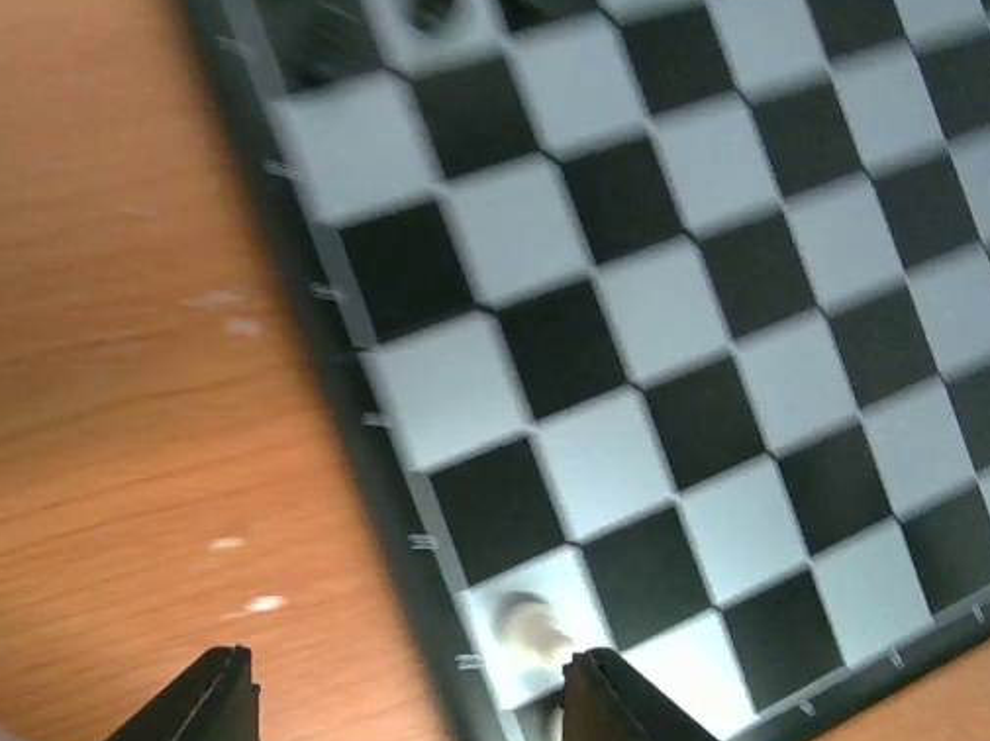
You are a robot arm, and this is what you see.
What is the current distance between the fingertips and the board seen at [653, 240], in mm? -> About 153 millimetres.
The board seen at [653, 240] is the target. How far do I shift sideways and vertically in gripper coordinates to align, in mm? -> 65 millimetres to the right, 29 millimetres up.
